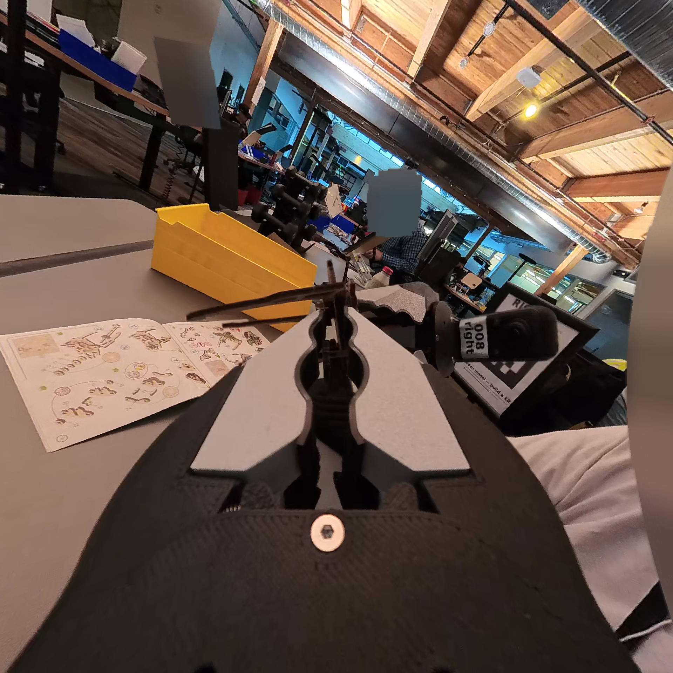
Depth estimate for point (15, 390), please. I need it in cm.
Roughly 23.4 centimetres.
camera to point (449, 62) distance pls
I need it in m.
Roughly 4.370 metres.
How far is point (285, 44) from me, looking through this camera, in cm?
Roughly 493.3 centimetres.
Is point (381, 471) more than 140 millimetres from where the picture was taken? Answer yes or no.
No.
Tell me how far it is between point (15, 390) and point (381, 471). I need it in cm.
Roughly 32.3 centimetres.
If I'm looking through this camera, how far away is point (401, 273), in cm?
Roughly 230.0 centimetres.
